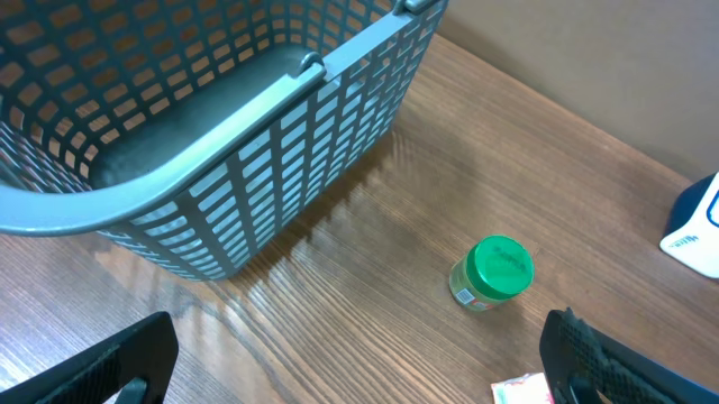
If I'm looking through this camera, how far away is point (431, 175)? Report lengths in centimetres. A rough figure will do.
53 cm
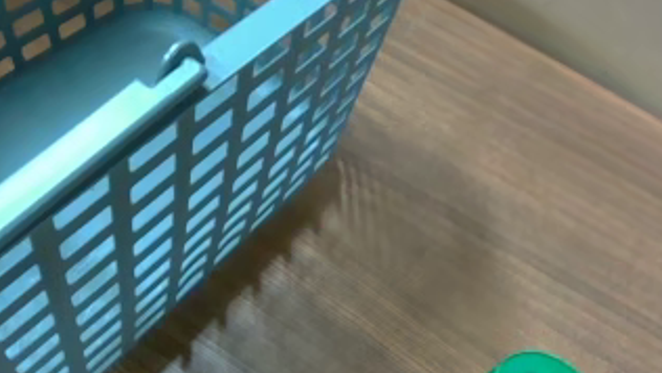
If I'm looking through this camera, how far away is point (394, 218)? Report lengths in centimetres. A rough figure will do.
55 cm
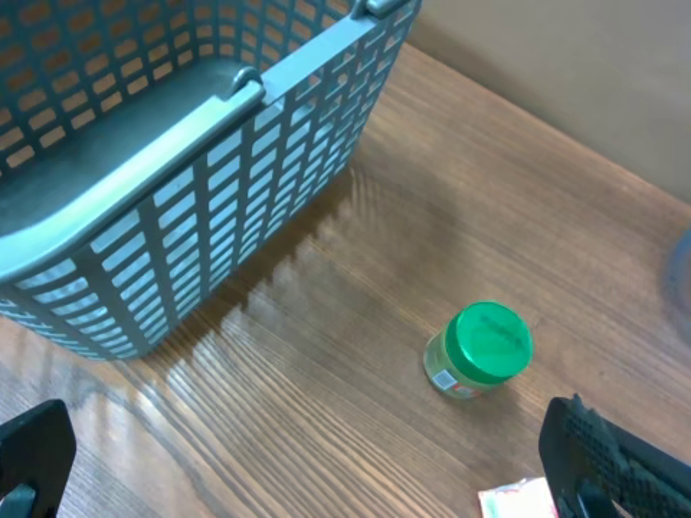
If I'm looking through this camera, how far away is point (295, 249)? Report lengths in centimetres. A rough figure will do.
49 cm
